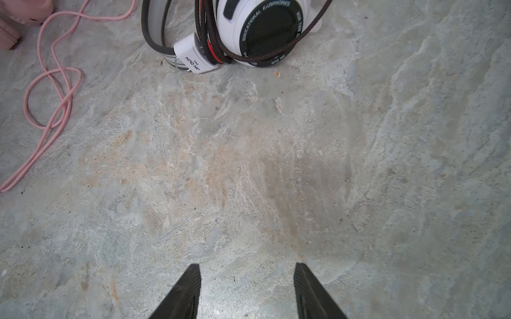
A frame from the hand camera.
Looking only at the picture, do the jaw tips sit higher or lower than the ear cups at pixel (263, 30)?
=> Lower.
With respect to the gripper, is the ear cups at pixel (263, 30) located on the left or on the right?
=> Right.
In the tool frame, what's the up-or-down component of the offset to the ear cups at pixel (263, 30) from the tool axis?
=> Up 0.123 metres.
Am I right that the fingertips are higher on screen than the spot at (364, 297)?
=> Yes.
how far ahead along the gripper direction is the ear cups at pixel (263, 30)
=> 0.147 metres.
